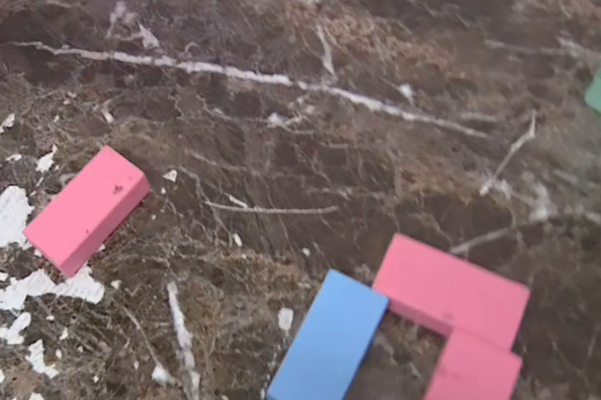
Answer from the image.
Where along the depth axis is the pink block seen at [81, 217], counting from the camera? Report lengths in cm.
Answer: 28.2 cm
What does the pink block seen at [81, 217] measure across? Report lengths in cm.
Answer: 3.2 cm
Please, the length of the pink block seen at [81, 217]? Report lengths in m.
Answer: 0.060 m
